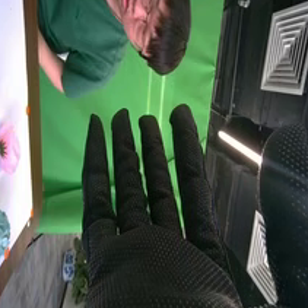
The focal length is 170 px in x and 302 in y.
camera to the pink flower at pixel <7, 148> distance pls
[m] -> 0.271 meters
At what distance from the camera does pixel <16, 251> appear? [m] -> 0.328 meters
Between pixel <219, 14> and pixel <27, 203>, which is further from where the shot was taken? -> pixel <219, 14>
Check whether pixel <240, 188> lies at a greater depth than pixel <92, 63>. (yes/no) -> yes
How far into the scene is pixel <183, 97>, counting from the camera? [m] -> 1.422 meters
